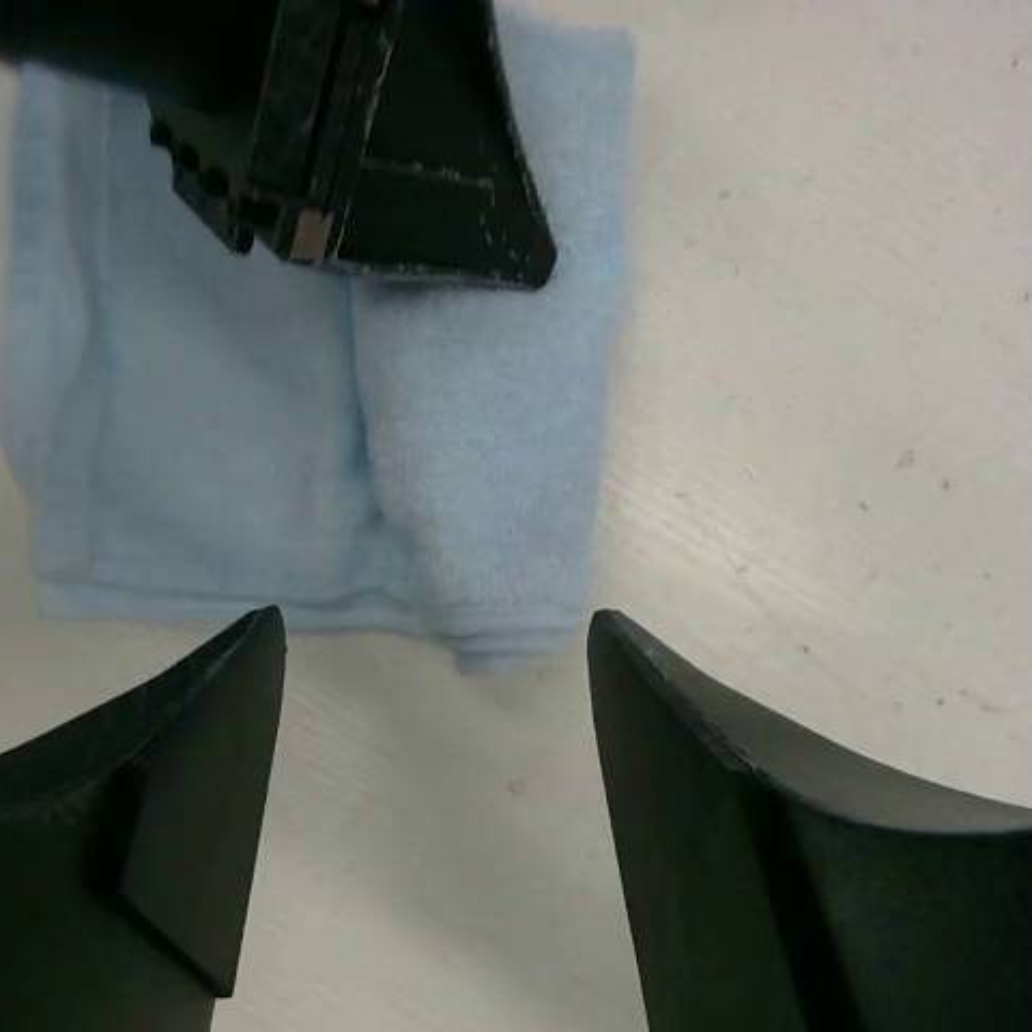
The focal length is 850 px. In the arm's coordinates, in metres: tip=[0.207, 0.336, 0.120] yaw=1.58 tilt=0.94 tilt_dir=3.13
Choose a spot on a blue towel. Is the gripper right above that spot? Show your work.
Blue towel: pixel (237, 435)
Spot straight below the gripper: (430, 614)
Error right in the image ≈ -0.059 m
Error up in the image ≈ 0.054 m
Image right, in the arm's axes = (cos(yaw), sin(yaw)) = (cos(1.58), sin(1.58)) = (-0.009, 1.000)
Image up, in the arm's axes = (-sin(yaw), cos(yaw)) = (-1.000, -0.009)
Move = error right · image right + error up · image up = -0.059 · (-0.009, 1.000) + 0.054 · (-1.000, -0.009) = (-0.053, -0.059) m
Goal = tip + move = (0.207, 0.336) + (-0.053, -0.059) = (0.154, 0.277) m
Length of the move = √((-0.053)² + (-0.059)²) = 0.079 m
Lined up (within 0.02 m)? 0.079 ≥ 0.02, so no
